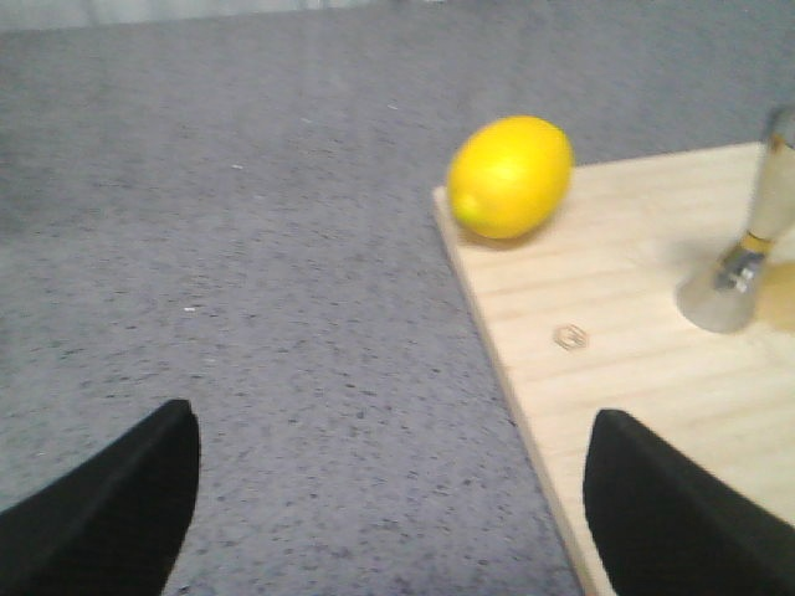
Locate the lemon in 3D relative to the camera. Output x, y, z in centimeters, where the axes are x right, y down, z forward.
6.0, -5.3, 33.0

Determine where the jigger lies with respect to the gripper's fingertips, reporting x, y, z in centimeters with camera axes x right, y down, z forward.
16.6, -2.0, 20.6

